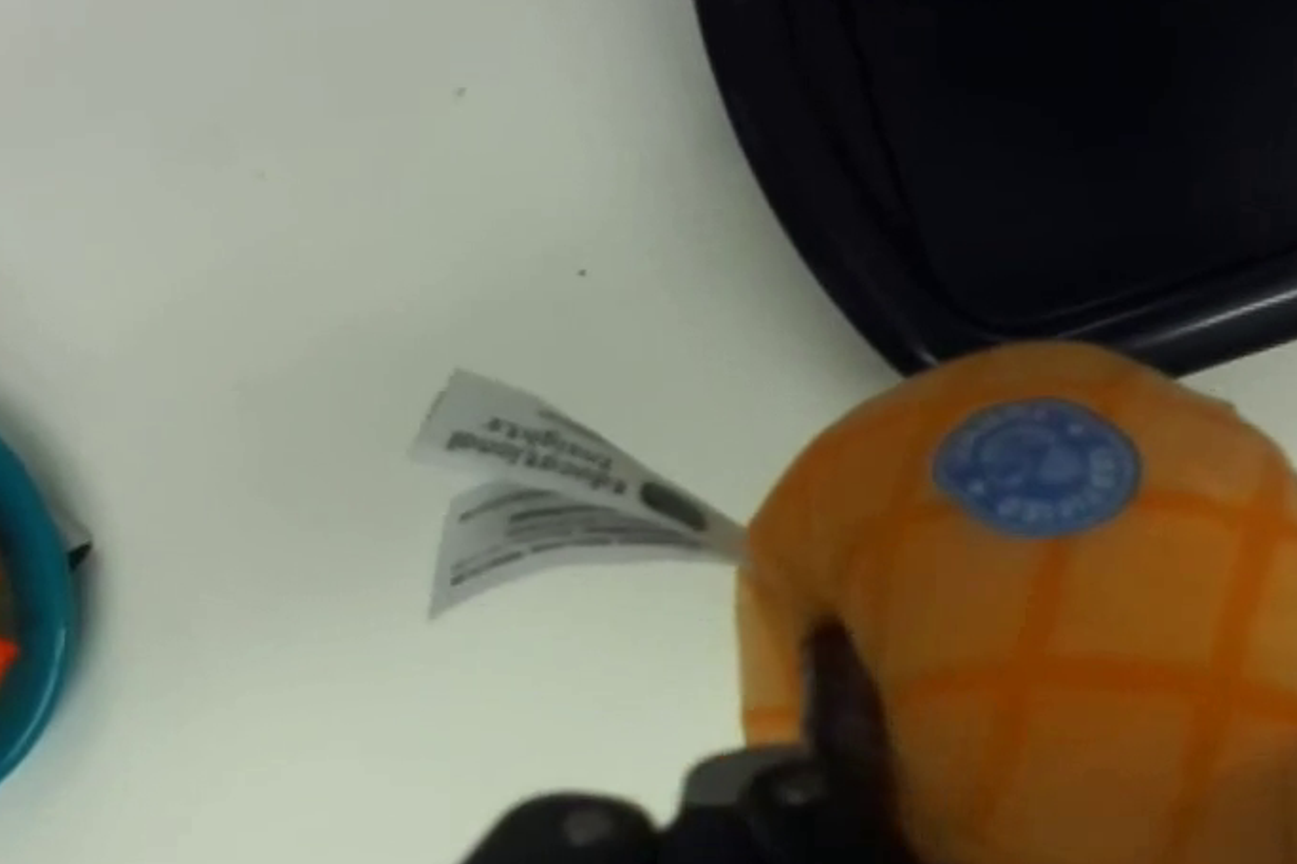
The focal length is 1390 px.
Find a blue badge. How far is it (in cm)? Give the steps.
Position in the image: (1035, 468)
Edge pixels: (933, 469), (1140, 469)
Span in the image = 1140 - 933 = 207 px
True span ≈ 2.2 cm
Depth = focal length × true span / span in the image = 1390 × 2.2 / 207 = 14.8 cm
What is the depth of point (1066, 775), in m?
0.136
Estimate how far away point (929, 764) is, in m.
0.139
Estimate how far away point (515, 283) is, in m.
0.282
